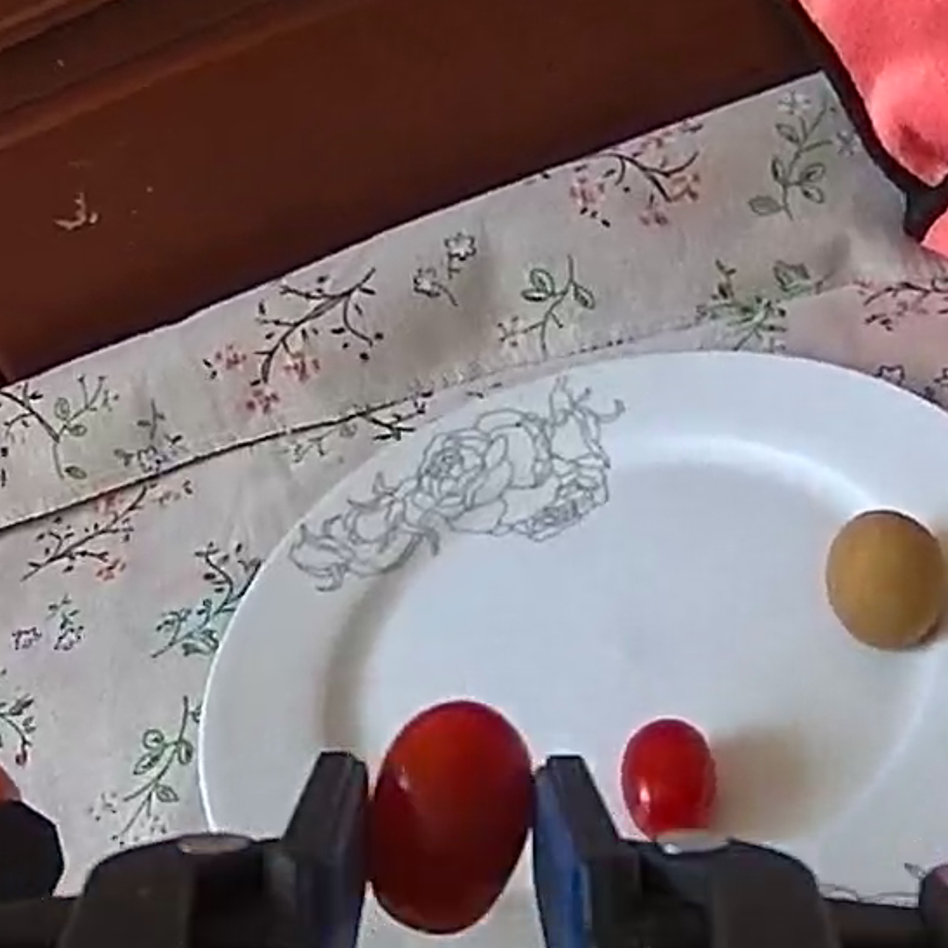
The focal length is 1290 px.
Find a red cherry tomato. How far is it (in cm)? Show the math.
Location: (455, 790)
Edge pixels: (450, 702), (450, 931)
Size in pixels = 931 - 702 = 229 px
True size ≈ 2.5 cm
Distance from the camera = focal length × true size / size in pixels = 1290 × 2.5 / 229 = 14.1 cm
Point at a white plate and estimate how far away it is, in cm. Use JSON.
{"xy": [599, 547], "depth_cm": 32.9}
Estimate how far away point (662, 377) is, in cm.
35.8
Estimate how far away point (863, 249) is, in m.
0.386
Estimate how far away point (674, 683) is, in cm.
28.9
